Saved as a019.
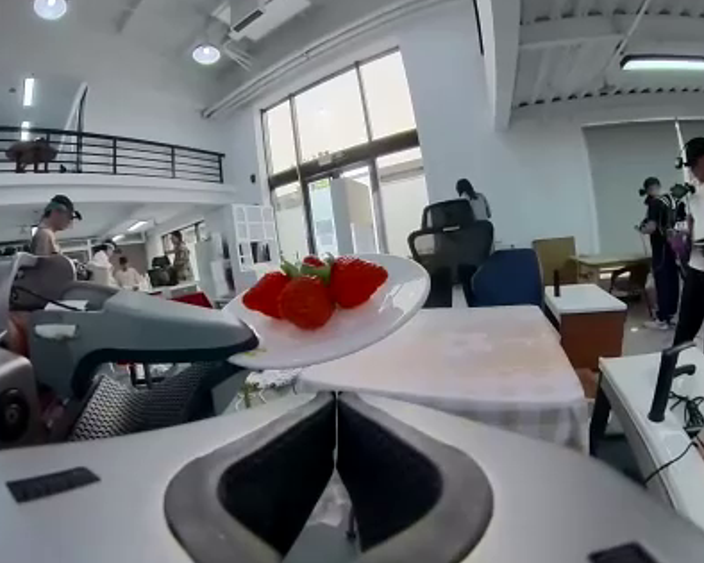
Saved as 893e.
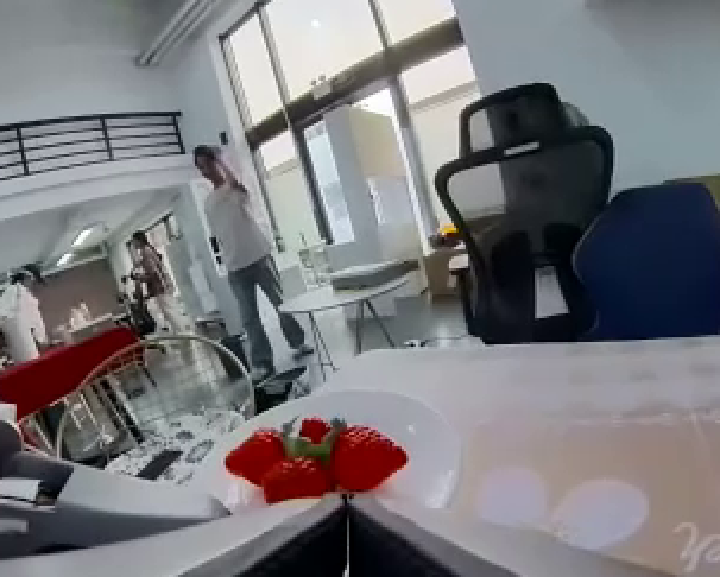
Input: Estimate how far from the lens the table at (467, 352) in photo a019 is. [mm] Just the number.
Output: 670
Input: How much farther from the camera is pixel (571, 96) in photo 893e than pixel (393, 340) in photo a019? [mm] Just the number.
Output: 1894
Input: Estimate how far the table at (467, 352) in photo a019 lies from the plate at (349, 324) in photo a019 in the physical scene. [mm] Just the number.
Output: 622
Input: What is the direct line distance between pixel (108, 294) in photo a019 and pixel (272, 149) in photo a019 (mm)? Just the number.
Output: 6257
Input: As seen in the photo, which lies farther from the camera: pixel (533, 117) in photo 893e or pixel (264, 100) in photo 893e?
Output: pixel (264, 100) in photo 893e
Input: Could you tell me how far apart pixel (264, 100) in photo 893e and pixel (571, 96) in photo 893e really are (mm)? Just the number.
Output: 3929
